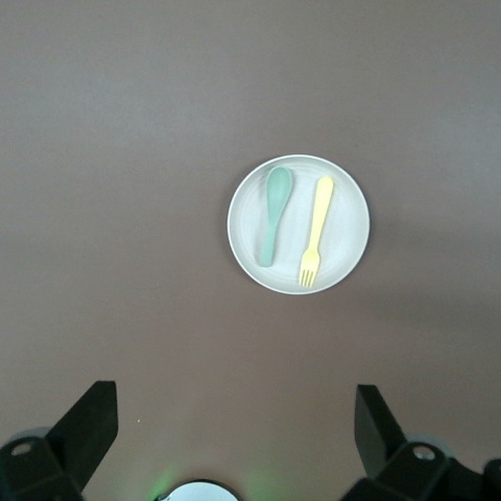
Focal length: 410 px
[INFO] TCP lateral offset to the spoon: Right: 32 mm
[INFO] the fork L-R distance from jaws: Right: 82 mm
[INFO] gripper advance to level with the spoon: 423 mm
